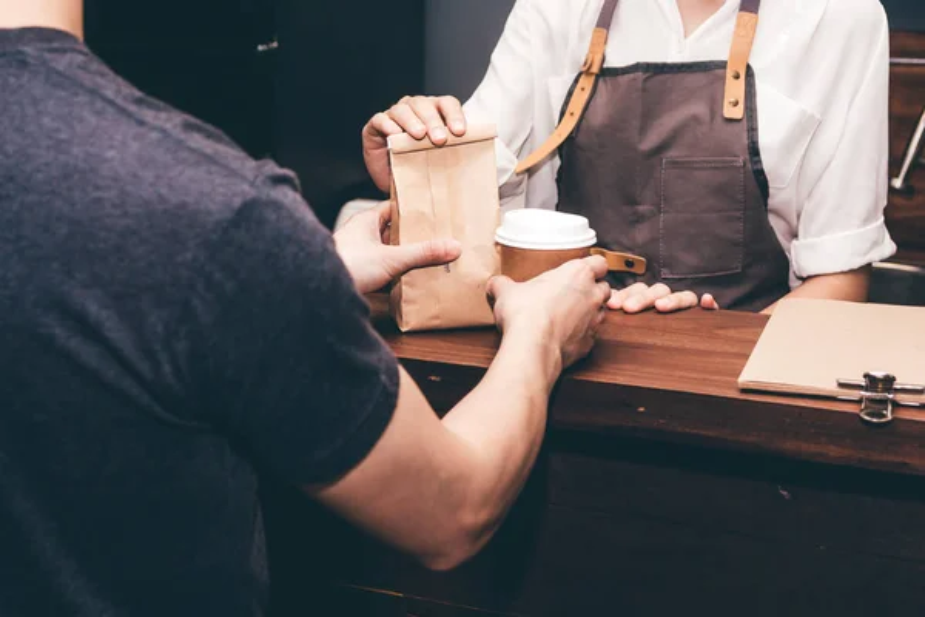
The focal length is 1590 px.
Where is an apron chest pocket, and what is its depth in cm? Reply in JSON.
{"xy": [702, 216], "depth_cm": 193.3}
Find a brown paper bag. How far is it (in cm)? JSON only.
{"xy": [443, 215], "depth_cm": 150.0}
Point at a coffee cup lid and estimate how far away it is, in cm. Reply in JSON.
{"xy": [544, 230], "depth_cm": 144.7}
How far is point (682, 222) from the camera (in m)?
1.940
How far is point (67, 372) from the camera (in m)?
0.999
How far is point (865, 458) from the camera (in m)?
1.317
